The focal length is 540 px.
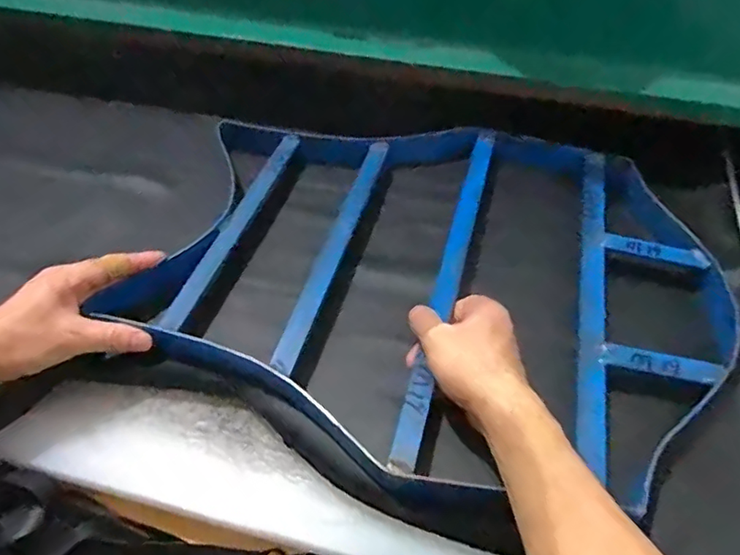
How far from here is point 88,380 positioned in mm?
475

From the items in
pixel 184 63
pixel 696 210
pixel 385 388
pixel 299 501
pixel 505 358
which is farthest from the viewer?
pixel 184 63

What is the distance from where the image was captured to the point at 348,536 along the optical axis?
395 millimetres

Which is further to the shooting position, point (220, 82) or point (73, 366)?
point (220, 82)

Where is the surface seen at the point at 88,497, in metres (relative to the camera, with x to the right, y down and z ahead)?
(-0.222, 0.174, 0.431)

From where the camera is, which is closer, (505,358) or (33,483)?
(505,358)

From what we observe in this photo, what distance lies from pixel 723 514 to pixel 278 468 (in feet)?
1.045

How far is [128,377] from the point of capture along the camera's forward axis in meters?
0.475

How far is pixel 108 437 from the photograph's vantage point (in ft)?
1.479

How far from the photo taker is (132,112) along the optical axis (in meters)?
0.656

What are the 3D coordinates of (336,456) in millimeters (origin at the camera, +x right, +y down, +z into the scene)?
(-26, 137, 416)

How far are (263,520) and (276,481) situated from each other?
0.094ft

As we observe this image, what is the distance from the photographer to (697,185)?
0.586 meters

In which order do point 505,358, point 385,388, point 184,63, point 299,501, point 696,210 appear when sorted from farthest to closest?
1. point 184,63
2. point 696,210
3. point 385,388
4. point 299,501
5. point 505,358

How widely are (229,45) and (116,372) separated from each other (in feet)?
1.245

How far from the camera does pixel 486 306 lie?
40.5cm

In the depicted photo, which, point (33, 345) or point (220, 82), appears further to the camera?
point (220, 82)

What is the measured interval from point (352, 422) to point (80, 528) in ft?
0.733

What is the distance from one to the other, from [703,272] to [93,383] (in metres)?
0.544

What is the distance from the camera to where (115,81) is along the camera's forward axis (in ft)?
2.088

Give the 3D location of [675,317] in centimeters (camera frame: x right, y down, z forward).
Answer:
(25.4, 3.3, 44.7)

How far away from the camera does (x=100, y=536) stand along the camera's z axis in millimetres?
420

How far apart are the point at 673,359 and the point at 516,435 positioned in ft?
0.597
